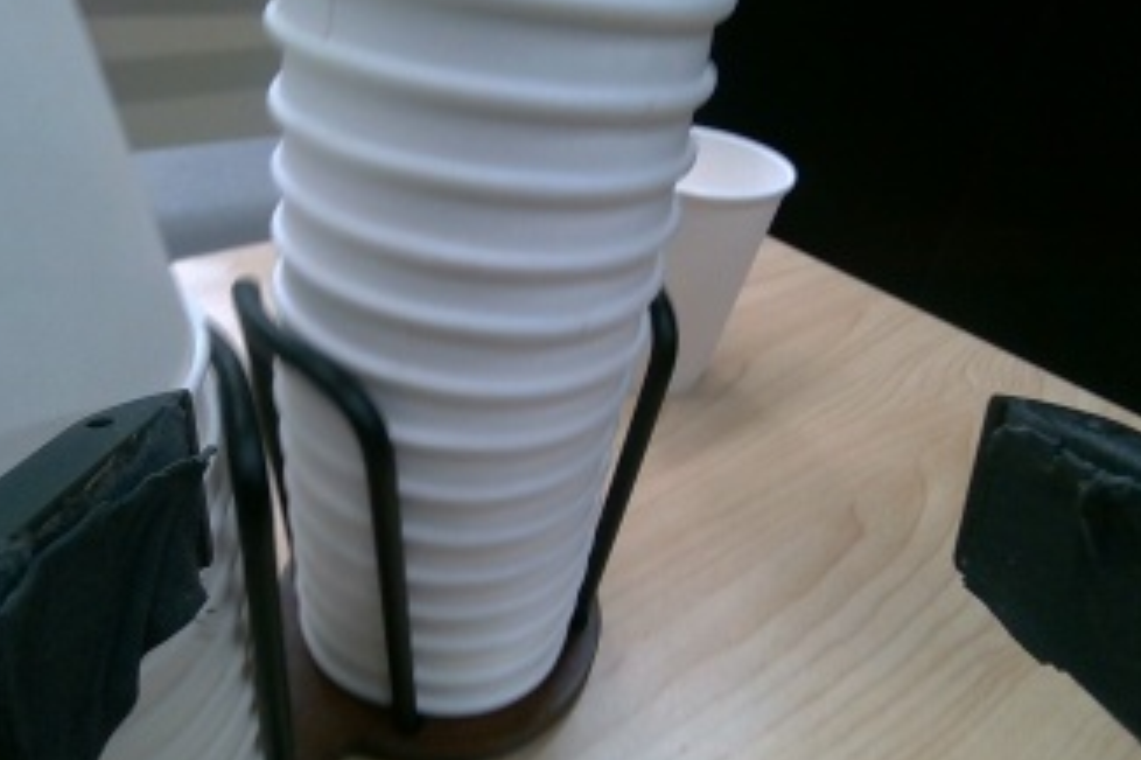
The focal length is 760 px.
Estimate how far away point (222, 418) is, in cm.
13.4
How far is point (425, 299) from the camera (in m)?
0.137
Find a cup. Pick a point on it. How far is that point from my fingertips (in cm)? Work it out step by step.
Where the fingertips would meet: pixel (568, 456), depth ≈ 11.4 cm
Cup: pixel (719, 260), depth ≈ 32.1 cm
Ahead = object depth - fingertip depth = 32.1 - 11.4 = 20.7 cm
Right of the fingertips ≈ 8.2 cm
Down from the fingertips ≈ -6.9 cm
Distance = √(ahead² + right² + down²) = √(20.7² + 8.2² + (-6.9)²) = 23.3 cm
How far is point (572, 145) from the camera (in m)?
0.124
